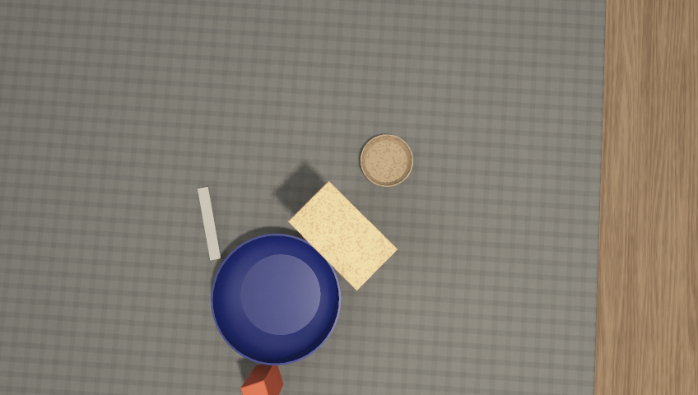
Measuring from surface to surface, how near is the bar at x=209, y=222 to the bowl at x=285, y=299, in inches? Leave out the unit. 0.9
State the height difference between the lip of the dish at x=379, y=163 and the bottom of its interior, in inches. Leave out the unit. 0.4
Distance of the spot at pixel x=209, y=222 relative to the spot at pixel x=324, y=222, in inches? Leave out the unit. 8.8
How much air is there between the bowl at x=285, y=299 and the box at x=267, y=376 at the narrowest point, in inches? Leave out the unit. 0.2
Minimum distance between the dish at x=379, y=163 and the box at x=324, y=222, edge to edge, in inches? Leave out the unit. 1.7
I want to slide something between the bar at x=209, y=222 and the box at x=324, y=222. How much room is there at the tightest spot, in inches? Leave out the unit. 4.5
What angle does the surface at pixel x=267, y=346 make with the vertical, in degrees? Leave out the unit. 49
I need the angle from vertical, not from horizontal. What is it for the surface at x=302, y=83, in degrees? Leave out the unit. 90
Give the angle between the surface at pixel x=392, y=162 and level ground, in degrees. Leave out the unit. 0
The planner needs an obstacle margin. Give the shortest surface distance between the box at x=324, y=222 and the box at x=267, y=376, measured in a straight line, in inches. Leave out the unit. 5.9
